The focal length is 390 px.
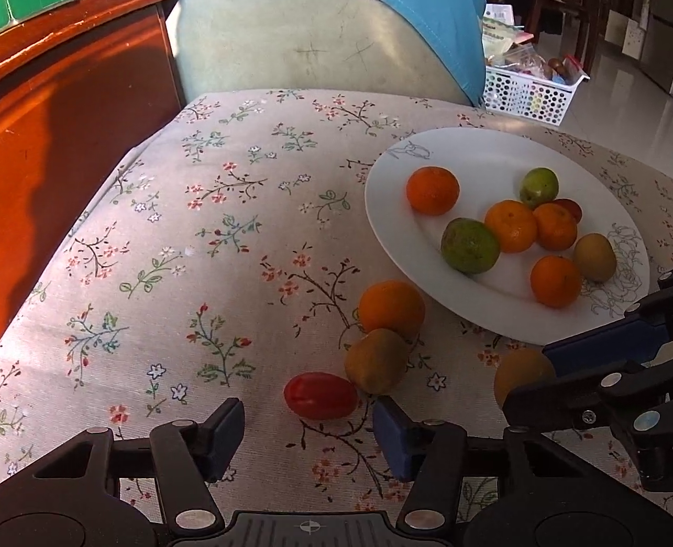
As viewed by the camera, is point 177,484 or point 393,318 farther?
point 393,318

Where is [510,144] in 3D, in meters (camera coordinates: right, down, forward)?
(0.143, -0.108, 0.288)

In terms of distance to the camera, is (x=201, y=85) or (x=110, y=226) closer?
(x=110, y=226)

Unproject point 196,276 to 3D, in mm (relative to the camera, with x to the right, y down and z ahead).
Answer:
(-82, 1, 219)

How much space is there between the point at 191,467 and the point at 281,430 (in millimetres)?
86

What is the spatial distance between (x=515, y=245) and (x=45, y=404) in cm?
27.6

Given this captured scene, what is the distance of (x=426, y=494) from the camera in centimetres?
6.6

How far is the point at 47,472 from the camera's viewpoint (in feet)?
0.196

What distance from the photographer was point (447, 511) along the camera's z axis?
0.192ft

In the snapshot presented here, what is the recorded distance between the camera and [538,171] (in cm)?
23.7

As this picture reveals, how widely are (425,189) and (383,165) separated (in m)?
0.046

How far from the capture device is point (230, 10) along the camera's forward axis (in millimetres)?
319

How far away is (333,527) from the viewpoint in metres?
0.053

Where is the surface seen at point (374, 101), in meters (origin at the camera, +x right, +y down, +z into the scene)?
(0.037, -0.163, 0.345)

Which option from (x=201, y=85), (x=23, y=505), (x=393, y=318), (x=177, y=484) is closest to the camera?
(x=23, y=505)

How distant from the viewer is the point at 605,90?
1.555 meters

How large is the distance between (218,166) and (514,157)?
233 mm

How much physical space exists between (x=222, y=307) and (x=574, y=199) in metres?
0.259

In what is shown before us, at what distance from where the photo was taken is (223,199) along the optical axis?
266 millimetres

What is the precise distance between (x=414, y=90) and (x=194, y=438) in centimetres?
36.2

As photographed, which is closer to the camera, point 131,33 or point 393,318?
point 393,318

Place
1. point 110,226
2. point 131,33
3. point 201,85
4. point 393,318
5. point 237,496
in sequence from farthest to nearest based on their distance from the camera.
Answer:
point 201,85, point 131,33, point 110,226, point 393,318, point 237,496

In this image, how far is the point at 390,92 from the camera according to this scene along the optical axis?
0.360 m
